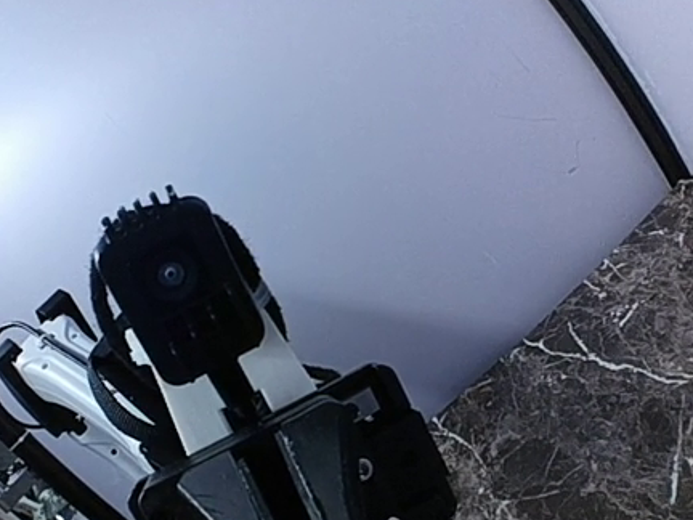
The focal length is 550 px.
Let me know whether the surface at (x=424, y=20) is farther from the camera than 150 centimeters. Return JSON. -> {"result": false}
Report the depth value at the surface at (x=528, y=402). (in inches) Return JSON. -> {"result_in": 24}
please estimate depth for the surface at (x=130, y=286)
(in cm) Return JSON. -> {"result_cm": 15}
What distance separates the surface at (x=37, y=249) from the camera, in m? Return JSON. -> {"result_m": 0.65}
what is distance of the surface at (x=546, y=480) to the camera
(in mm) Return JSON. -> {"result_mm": 482}
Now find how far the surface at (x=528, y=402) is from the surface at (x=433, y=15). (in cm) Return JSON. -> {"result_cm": 50}
